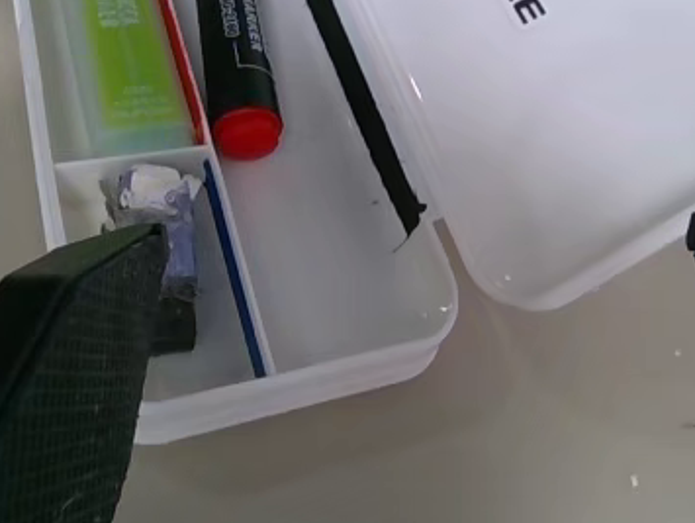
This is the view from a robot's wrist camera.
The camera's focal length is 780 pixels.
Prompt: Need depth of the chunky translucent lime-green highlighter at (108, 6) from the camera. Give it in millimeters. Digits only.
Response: 203

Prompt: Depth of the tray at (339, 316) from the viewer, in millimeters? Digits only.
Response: 190

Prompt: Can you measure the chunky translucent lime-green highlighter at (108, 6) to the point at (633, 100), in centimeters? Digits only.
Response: 13.6

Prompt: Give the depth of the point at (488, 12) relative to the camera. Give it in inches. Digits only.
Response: 7.5

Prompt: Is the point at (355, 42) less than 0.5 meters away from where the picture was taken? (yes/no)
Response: Yes

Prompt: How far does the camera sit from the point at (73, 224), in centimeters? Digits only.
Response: 18.6

